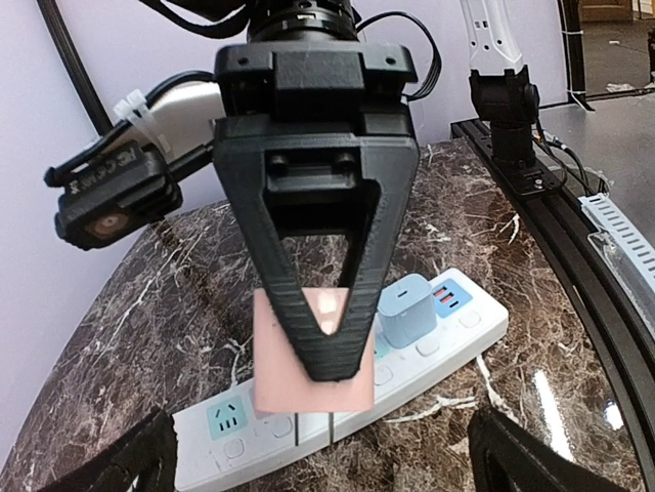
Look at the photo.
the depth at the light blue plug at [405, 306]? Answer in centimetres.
about 24.0 centimetres
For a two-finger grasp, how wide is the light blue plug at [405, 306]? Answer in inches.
about 1.6 inches
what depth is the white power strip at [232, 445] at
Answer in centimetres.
about 23.4 centimetres
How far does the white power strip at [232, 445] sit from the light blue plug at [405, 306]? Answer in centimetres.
about 16.7 centimetres
